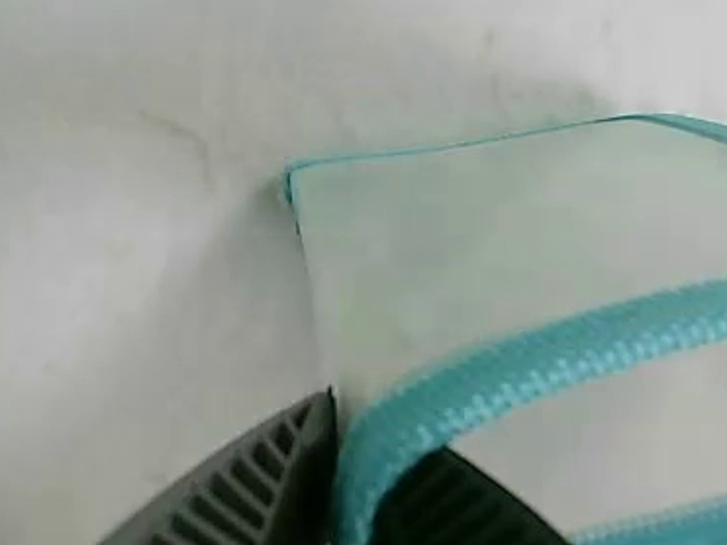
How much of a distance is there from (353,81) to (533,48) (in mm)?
62

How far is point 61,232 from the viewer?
11.86 inches

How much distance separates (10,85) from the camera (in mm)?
304

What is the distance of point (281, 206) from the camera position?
29.3 cm

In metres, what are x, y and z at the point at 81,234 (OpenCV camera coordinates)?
(-0.095, -0.013, 0.301)

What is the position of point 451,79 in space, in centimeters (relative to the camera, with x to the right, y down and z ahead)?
(3.0, -6.5, 29.6)

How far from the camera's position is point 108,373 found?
29.8 cm

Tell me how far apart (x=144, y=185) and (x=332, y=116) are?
68 mm

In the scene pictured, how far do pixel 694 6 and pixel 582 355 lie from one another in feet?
0.73

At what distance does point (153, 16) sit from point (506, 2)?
0.12 m

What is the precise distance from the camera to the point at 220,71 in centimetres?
30.1

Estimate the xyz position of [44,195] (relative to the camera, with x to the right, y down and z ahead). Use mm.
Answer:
(-108, -26, 302)

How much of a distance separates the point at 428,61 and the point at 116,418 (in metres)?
0.16

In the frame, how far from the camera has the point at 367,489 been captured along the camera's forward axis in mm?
112

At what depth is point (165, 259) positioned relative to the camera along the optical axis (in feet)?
0.98

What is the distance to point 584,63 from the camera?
294mm

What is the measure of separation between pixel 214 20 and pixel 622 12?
0.14 meters

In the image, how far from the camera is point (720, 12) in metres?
0.29
